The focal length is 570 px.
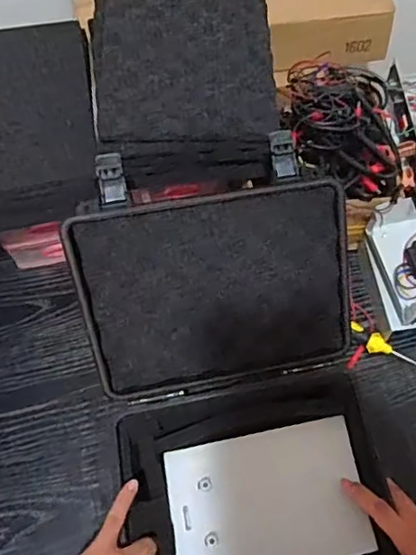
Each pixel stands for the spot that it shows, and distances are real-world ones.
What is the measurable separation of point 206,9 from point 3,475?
0.61 meters

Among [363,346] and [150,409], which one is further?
[363,346]

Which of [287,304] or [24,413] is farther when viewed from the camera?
[24,413]

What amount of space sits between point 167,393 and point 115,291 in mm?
131

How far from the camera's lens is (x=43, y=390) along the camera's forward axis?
2.506 feet

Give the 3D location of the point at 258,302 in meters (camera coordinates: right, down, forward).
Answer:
(0.056, 0.025, 0.605)

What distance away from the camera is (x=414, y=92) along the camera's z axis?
32.05 inches

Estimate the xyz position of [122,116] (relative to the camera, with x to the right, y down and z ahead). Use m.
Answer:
(-0.091, -0.178, 0.641)

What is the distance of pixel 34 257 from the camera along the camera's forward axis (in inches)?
32.73

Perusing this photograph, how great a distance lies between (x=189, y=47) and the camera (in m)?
0.68

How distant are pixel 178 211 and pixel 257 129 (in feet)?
0.48

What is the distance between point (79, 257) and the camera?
1.916ft

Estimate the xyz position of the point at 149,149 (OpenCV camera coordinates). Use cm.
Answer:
(-6.3, -14.5, 65.2)

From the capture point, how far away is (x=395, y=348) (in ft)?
2.41

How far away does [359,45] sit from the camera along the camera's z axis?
3.573 feet

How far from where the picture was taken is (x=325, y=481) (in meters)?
0.62

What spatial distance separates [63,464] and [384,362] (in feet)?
1.36

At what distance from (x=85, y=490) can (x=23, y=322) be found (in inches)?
9.28

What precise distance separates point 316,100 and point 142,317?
0.35m

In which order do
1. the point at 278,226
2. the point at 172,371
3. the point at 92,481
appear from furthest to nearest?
the point at 92,481
the point at 172,371
the point at 278,226

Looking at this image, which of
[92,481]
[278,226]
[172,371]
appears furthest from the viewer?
[92,481]

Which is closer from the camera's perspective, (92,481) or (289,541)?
(289,541)

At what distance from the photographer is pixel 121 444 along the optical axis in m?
0.64
